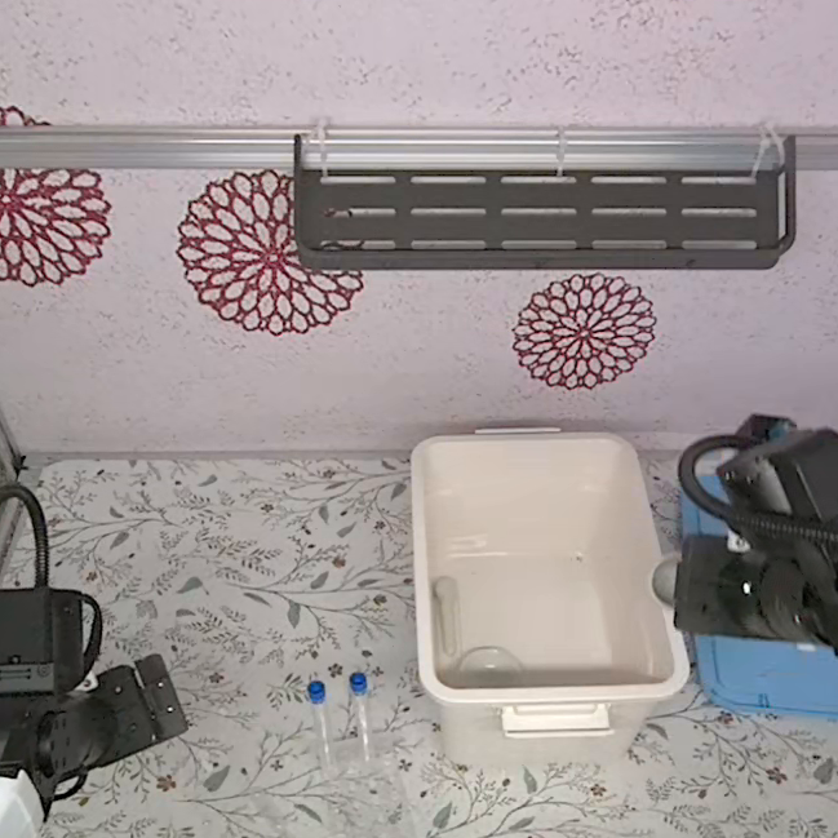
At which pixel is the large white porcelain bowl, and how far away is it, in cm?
(488, 664), 102.1 cm
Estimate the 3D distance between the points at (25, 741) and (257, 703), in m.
0.479
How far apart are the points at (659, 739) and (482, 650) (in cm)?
20.6
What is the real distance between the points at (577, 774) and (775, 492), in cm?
51.1
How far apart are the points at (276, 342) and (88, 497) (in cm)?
31.0
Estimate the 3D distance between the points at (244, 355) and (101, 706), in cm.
57.3
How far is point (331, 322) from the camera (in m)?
1.136
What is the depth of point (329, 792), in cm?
94.6
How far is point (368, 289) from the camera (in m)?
1.102
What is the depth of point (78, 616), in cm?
65.6
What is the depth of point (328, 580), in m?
1.120
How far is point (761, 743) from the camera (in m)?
0.984
